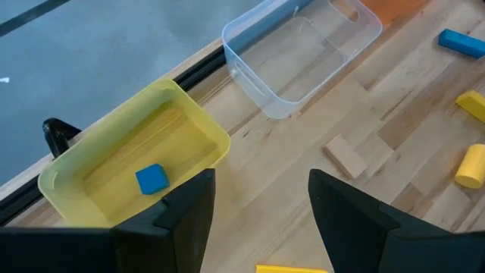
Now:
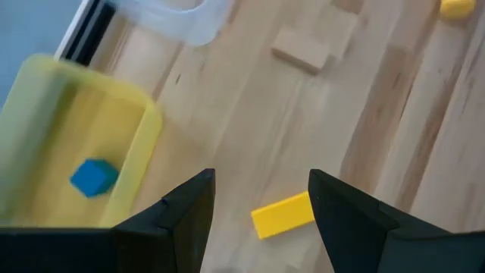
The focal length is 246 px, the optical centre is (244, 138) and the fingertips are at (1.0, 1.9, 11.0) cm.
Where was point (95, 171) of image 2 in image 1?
[158, 175]
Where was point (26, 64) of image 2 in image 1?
[158, 80]
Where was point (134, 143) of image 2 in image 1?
[196, 167]
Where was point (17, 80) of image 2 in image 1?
[146, 88]
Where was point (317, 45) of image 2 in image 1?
[358, 160]
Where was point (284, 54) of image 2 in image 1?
[331, 155]
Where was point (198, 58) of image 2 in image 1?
[268, 126]
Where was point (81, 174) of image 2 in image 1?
[146, 172]
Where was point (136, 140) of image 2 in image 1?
[199, 166]
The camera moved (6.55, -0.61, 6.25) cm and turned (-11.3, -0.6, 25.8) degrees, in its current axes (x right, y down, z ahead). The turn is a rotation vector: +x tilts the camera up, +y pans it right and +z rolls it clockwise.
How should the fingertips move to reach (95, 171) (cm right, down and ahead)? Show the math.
Match in image 1: (158, 175)
Lens distortion: small
Corrected for the turn = (158, 175) rotated by (11.3, 0.6, -25.8) degrees = (176, 160)
Shift in x = 176 − 95 = 81 px
Pixels from centre = 176 − 244 = -68 px
Depth = (focal length × move right − pixels from centre × move ahead) / shift = (246 × 6.55 − (-68) × 6.25) / 81 = (1611.3 − (-425)) / 81 = 2036.3 / 81 = 25.1 cm
Right of the camera = (x − centre x) × depth / focal length = (95 − 244) × 25.1 / 246 = -15.2 cm
Down from the camera = (y − centre y) × depth / focal length = (171 − 138) × 25.1 / 246 = 3.4 cm
From the fingertips = (right, down, depth) − fingertips = (-15.2, 3.4, 25.1) − (1.0, 1.9, 11.0) = (-16.2, 1.5, 14.1) cm
Is that point where the fingertips would close? no
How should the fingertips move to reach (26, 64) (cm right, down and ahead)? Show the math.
Match in image 1: (158, 80)
Lens distortion: small
Corrected for the turn = (158, 80) rotated by (11.3, 0.6, -25.8) degrees = (128, 74)
Shift in x = 128 − 26 = 102 px
Pixels from centre = 128 − 244 = -116 px
Depth = (focal length × move right − pixels from centre × move ahead) / shift = (246 × 6.55 − (-116) × 6.25) / 102 = (1611.3 − (-725)) / 102 = 2336.3 / 102 = 22.9 cm
Right of the camera ≈ -20.5 cm
Down from the camera ≈ -7.0 cm
From the fingertips = (right, down, depth) − fingertips = (-20.5, -7.0, 22.9) − (1.0, 1.9, 11.0) = (-21.5, -8.9, 11.9) cm
Is that point where the fingertips would close? no
